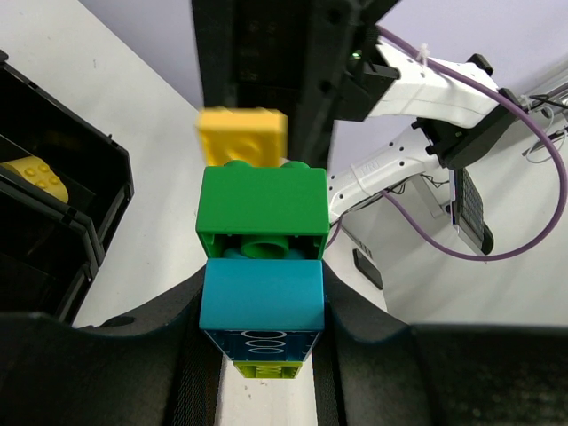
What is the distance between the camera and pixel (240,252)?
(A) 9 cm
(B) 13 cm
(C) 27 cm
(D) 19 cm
A
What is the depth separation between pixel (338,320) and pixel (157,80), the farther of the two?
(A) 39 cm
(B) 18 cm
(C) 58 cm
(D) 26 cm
C
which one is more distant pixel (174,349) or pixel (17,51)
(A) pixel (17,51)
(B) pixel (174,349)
A
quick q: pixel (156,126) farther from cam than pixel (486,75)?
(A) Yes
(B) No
A
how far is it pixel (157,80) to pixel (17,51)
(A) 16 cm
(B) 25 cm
B
